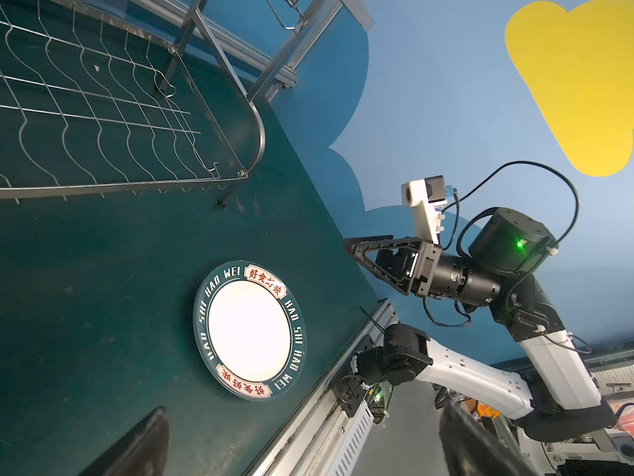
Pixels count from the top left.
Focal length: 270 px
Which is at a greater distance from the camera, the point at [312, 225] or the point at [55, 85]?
The point at [312, 225].
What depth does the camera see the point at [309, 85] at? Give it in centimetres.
81.9 cm.
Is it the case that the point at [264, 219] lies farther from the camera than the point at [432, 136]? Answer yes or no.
No.
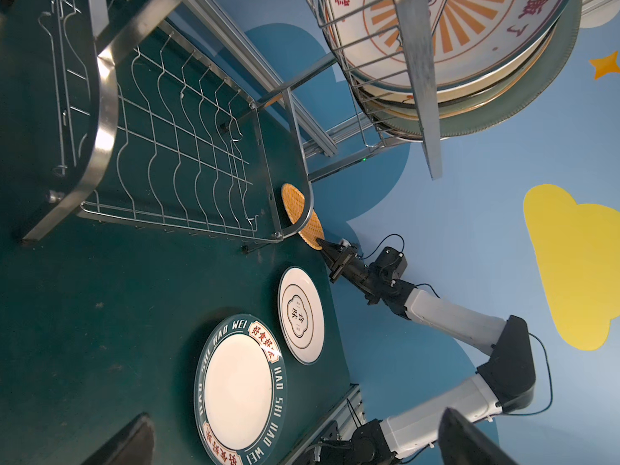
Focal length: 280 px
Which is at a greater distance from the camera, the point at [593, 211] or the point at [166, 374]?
The point at [593, 211].
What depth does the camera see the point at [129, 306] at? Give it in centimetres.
29.1 cm.
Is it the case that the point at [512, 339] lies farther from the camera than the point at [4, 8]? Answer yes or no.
Yes.
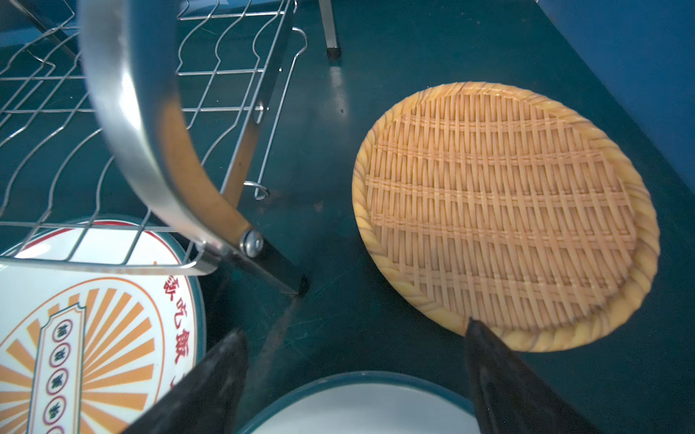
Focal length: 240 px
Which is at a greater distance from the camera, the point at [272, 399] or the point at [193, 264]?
The point at [272, 399].
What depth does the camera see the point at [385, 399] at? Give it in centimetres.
11.8 cm.
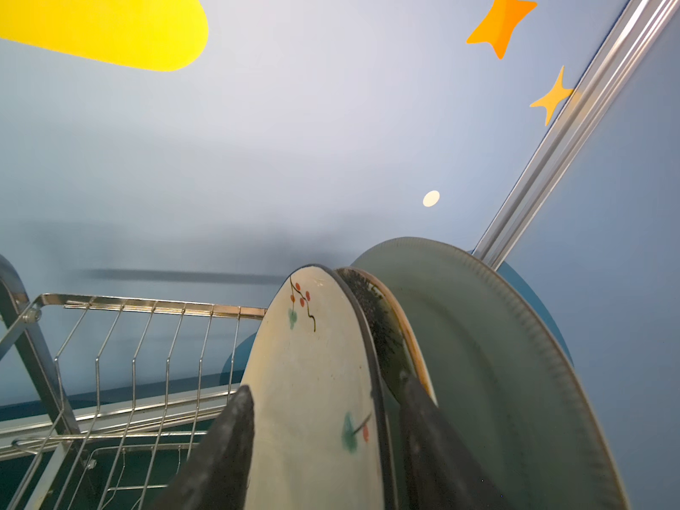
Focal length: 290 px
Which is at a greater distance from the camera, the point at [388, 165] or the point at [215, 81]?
The point at [388, 165].
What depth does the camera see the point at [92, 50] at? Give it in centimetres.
18.5 cm.
